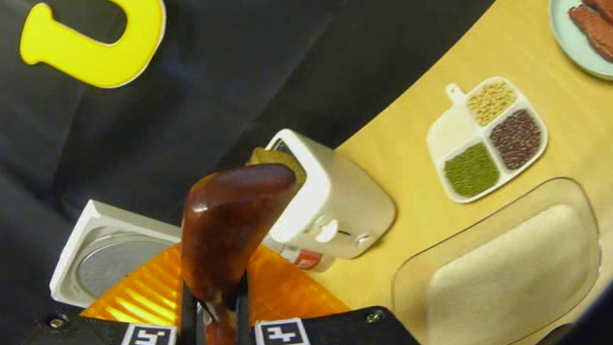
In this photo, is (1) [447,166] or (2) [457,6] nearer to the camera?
(1) [447,166]

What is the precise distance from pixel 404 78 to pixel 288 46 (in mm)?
267

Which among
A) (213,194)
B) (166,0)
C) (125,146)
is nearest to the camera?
(213,194)

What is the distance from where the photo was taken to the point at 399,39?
56.1 centimetres

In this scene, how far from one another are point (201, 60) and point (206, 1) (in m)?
0.13

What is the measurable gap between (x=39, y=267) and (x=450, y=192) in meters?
1.30

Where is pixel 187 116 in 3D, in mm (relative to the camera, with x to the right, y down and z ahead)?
(-253, -132, 623)

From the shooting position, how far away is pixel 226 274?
0.09 metres

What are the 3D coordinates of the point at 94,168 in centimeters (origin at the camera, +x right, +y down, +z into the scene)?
(-54.0, 1.1, 68.0)

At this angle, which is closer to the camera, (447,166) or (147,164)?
(447,166)

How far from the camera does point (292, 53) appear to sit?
55.9cm

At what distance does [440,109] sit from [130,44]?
0.59 meters

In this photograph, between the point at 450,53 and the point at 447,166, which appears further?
the point at 450,53

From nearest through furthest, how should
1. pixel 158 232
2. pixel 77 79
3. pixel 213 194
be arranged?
pixel 213 194 → pixel 158 232 → pixel 77 79

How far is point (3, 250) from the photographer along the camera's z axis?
0.72m

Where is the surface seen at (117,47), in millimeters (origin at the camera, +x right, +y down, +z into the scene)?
(-358, -267, 477)

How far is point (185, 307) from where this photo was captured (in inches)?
3.52

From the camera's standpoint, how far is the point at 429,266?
40.1 centimetres

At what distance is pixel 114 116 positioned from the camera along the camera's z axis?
1.927 feet

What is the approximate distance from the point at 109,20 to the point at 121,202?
571 millimetres

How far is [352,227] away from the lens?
1.376ft

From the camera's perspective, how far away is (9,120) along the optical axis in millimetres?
533

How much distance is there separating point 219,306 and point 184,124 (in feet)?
1.99
